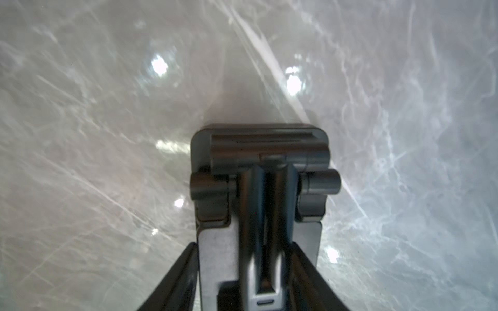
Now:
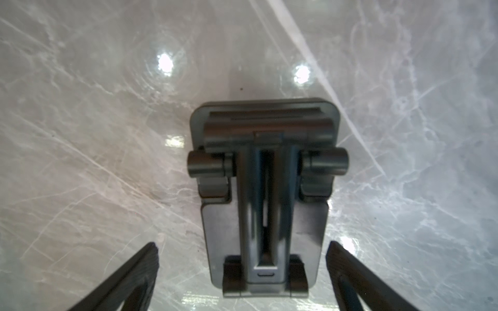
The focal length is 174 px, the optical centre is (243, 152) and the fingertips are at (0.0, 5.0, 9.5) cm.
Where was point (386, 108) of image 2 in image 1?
[369, 166]
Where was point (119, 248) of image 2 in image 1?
[123, 274]
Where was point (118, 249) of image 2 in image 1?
[121, 276]
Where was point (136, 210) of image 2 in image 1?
[144, 241]
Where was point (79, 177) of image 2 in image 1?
[92, 211]
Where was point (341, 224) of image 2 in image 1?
[330, 256]
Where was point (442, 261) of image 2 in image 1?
[413, 288]
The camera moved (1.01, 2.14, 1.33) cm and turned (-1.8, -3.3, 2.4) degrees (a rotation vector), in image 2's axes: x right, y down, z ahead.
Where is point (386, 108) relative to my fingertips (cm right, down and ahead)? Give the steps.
Same point in image 1: (369, 166)
Lens distortion: small, but non-square pixels can throw off triangulation
Depth ≈ 8.5 cm
Right of the camera ≈ 7.0 cm
Down from the camera ≈ -2.0 cm
From the fingertips = (right, down, depth) − fingertips = (7.0, -2.0, 8.5) − (0.0, 5.0, 9.5) = (7.0, -7.0, -1.0) cm
Would closing now pinch that exact spot? no
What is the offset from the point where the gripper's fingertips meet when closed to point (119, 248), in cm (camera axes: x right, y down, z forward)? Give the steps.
Same point in image 1: (123, 274)
Lens distortion: small
Corrected for the turn = (123, 274) rotated by (1.8, 3.3, -2.4) degrees = (144, 266)
Disparity in x = 144 − 119 = 25 px
Pixels from centre = 144 − 243 = -99 px
Depth = (focal length × move right − pixels from centre × move ahead) ÷ disparity = (174 × 1.01 − (-99) × 1.33) ÷ 25 = (175.74 − (-131.67)) ÷ 25 = 307.41 ÷ 25 = 12.3 cm
Right of the camera ≈ -8.7 cm
Down from the camera ≈ 6.3 cm
From the fingertips = (right, down, depth) − fingertips = (-8.7, 6.3, 12.3) − (0.0, 5.0, 9.5) = (-8.7, 1.3, 2.8) cm
Would closing now pinch that exact spot? no
